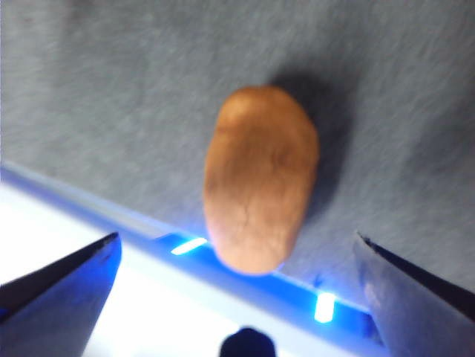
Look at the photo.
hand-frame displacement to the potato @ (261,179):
Right 9 mm, up 16 mm, forward 28 mm.
